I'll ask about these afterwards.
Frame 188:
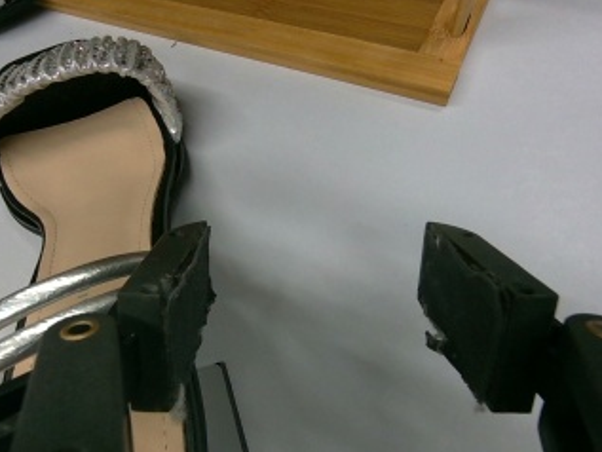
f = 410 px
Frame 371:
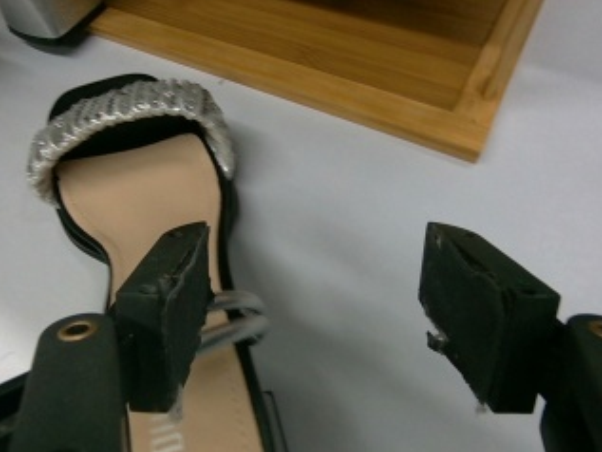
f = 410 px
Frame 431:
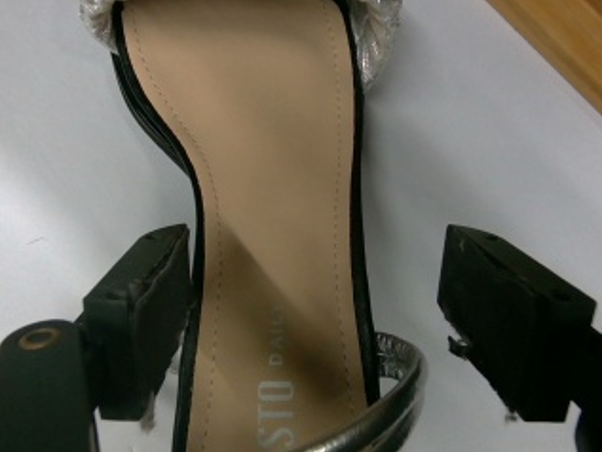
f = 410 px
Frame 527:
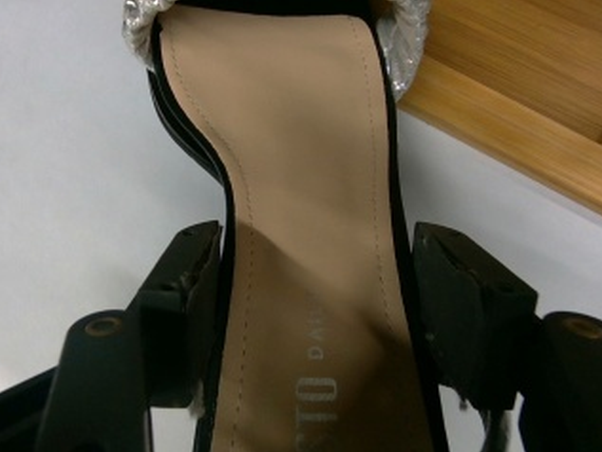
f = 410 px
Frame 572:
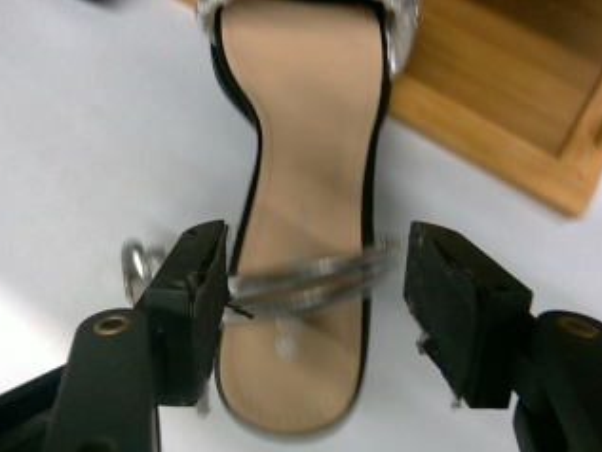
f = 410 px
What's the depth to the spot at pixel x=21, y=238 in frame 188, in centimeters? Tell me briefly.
Its depth is about 18.5 centimetres.

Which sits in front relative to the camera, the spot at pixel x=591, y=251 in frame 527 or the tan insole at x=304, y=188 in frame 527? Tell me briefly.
That's the tan insole at x=304, y=188 in frame 527.

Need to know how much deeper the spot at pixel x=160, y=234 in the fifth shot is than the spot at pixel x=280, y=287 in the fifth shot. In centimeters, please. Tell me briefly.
6.2 centimetres more distance.

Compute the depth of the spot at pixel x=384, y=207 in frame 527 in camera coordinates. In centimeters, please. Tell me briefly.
Depth: 9.6 centimetres.

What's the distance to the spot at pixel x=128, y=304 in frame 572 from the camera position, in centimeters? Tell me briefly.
About 19.4 centimetres.

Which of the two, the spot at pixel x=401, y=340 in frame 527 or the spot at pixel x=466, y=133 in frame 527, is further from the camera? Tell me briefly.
The spot at pixel x=466, y=133 in frame 527 is deeper.

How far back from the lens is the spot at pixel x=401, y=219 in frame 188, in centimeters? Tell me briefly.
It's 17.1 centimetres away.

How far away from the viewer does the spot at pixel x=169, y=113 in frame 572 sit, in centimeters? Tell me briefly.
Approximately 21.4 centimetres.

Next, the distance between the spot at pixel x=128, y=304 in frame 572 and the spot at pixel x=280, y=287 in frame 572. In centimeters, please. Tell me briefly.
Approximately 9.6 centimetres.

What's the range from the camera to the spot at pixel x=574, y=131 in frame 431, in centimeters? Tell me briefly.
It's roughly 16.7 centimetres from the lens.

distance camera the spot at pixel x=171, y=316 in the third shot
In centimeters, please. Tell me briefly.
8.1 centimetres, roughly.

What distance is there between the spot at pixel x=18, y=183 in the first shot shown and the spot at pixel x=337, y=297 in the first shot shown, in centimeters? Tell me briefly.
Roughly 15.1 centimetres.

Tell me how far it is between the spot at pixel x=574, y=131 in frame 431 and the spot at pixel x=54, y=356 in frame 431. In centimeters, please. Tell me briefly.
Looks like 18.9 centimetres.

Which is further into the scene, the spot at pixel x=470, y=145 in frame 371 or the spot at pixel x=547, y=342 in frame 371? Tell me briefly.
The spot at pixel x=470, y=145 in frame 371 sits farther back.

